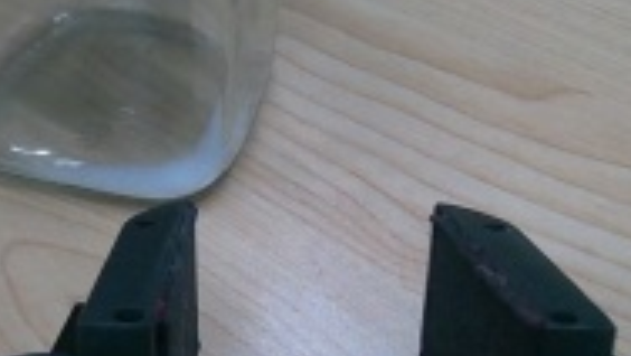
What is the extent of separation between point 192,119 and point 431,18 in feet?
0.322

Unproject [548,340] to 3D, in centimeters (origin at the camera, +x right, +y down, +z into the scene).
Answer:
(2.3, 1.7, 7.4)

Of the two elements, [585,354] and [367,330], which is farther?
[367,330]

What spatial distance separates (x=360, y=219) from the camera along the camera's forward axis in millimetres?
163

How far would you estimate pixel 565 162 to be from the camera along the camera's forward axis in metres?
0.182

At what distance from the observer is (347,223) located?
162 mm

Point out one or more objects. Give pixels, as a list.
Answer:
- square clear glass jar (85, 21)

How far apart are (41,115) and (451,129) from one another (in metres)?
0.098

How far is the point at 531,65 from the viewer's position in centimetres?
20.7

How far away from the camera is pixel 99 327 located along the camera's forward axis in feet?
0.235

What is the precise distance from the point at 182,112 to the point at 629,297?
9.9cm

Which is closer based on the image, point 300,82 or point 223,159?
point 223,159

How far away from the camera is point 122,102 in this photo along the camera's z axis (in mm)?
143

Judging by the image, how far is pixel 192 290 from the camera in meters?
0.101

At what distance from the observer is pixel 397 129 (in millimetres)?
185

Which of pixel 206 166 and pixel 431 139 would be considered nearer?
pixel 206 166

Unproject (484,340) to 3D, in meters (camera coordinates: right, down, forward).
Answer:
(0.020, 0.019, 0.085)

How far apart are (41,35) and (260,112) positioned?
0.216 ft
